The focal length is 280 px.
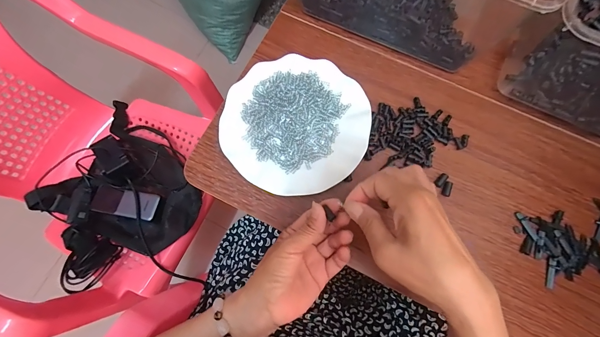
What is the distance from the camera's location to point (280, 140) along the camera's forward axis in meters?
0.365

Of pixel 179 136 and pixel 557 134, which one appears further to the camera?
pixel 179 136

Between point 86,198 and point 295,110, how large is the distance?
0.469 metres

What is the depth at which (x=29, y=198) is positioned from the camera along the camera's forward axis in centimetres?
53.2

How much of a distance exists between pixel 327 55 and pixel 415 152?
188 millimetres

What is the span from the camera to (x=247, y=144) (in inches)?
14.06

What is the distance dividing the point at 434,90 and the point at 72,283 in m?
0.670

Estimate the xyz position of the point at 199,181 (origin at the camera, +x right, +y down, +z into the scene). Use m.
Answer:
(-0.132, 0.017, 0.368)

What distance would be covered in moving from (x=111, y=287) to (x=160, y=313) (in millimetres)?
214

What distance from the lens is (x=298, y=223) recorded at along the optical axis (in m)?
0.313

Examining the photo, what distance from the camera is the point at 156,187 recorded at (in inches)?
24.42

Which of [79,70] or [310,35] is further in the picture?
[79,70]

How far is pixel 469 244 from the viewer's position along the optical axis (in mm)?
343

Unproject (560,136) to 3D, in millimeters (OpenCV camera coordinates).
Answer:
(350, -43, 373)

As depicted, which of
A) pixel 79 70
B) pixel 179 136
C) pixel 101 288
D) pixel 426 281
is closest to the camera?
pixel 426 281

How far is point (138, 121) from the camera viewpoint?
0.625 meters

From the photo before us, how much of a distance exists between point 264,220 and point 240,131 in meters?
0.118

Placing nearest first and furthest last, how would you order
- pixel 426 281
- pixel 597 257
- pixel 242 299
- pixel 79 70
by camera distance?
pixel 426 281, pixel 242 299, pixel 597 257, pixel 79 70

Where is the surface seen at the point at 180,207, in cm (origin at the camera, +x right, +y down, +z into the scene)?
(-23.1, 7.5, 53.6)

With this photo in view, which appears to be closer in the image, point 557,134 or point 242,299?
point 242,299

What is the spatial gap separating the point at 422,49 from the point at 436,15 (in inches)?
2.76

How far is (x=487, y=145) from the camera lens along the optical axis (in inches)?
14.60

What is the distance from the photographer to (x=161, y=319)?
37.0cm
